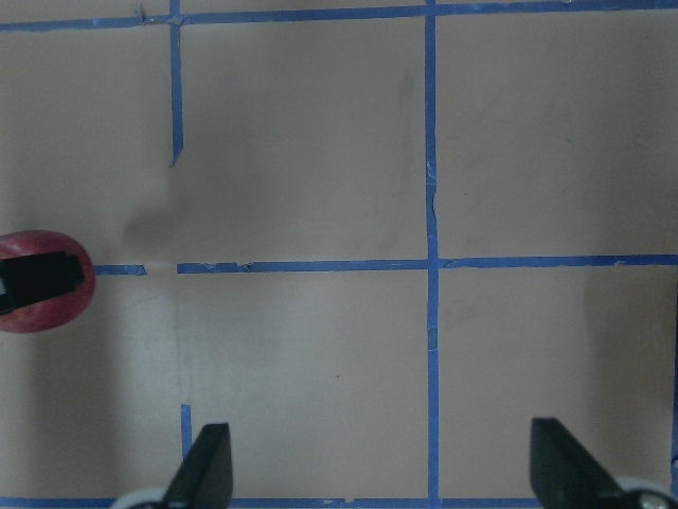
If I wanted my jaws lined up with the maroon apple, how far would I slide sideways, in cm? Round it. 25 to the left
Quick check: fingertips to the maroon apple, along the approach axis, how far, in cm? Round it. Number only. 24
